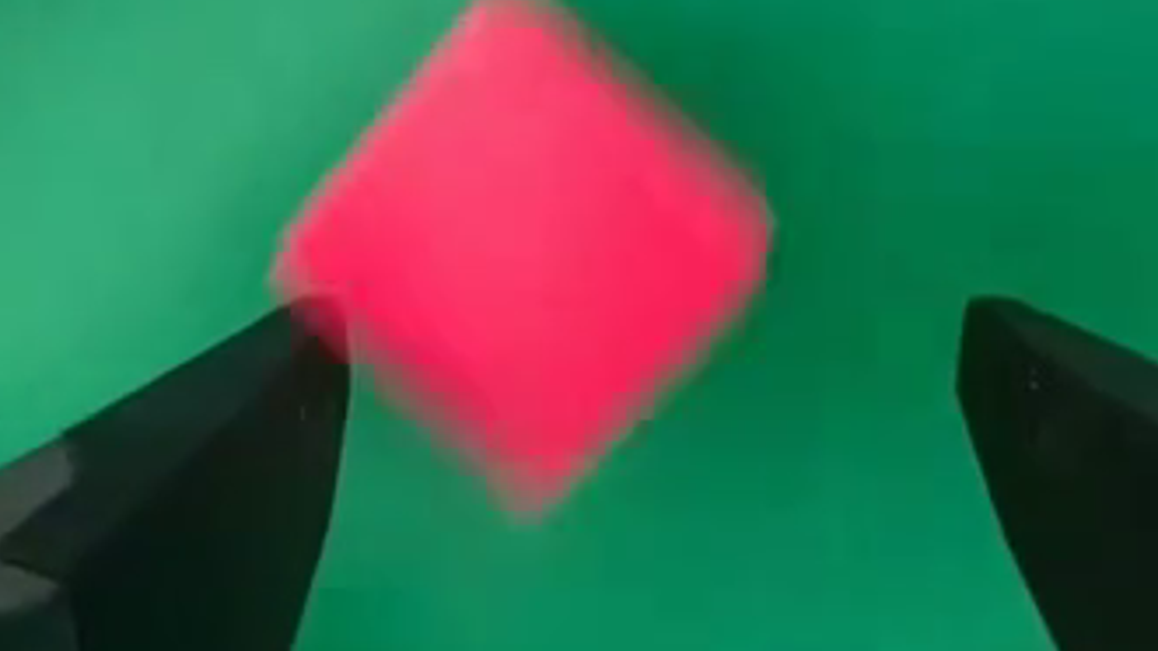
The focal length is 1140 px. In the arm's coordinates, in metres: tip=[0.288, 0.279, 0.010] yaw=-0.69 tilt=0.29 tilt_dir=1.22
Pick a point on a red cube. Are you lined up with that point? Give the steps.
Red cube: at (526, 243)
Spot straight below the gripper: (656, 363)
Error right in the picture ≈ -0.011 m
Error up in the picture ≈ 0.014 m
Picture right, in the arm's axes = (cos(yaw), sin(yaw)) = (cos(-0.69), sin(-0.69)) = (0.771, -0.637)
Picture up, in the arm's axes = (-sin(yaw), cos(yaw)) = (0.637, 0.771)
Move = error right × picture right + error up × picture up = -0.011 × (0.771, -0.637) + 0.014 × (0.637, 0.771) = (0.000, 0.018) m
Goal = tip + move = (0.288, 0.279) + (0.000, 0.018) = (0.288, 0.297) m
Length of the move = √(0.000² + 0.018²) = 0.018 m
Lined up (within 0.02 m)? 0.018 < 0.02, so yes
